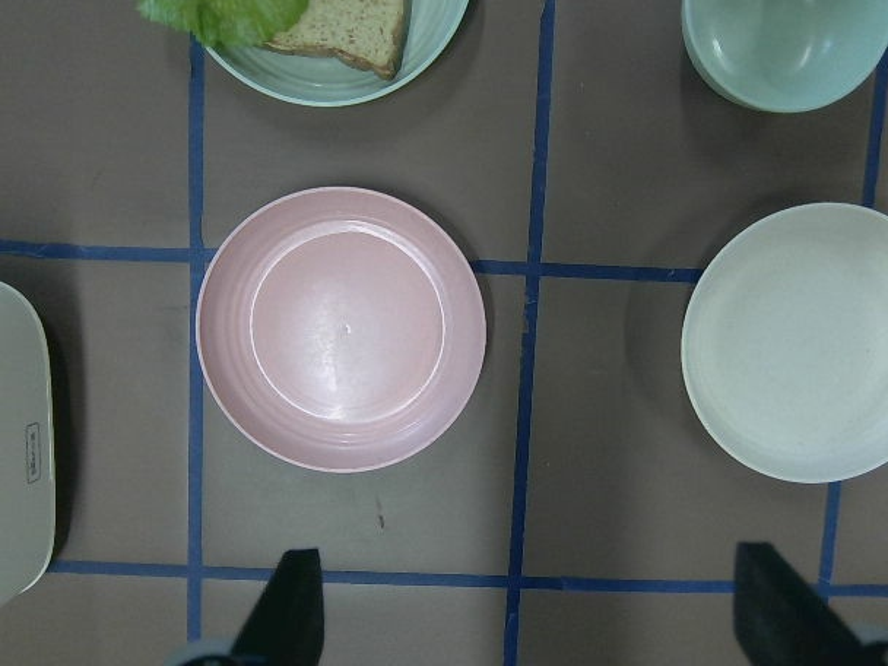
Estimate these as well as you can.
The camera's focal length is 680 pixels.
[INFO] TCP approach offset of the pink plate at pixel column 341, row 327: 0.341 m.
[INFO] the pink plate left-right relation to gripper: Left.
